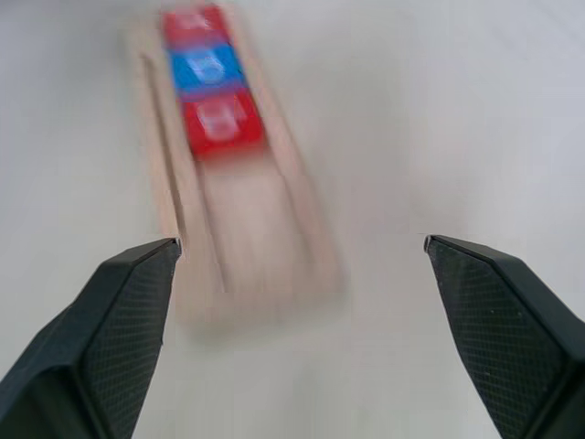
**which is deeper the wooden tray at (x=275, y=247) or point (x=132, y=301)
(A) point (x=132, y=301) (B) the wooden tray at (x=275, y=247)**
B

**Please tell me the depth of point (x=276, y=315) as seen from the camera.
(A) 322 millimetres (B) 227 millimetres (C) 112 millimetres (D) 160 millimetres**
D

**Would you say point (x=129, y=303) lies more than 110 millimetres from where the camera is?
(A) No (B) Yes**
A

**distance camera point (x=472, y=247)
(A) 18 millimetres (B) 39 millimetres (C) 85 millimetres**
C

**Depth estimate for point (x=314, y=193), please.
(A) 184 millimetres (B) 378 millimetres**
A

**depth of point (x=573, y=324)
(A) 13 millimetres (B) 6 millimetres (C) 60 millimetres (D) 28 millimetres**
C

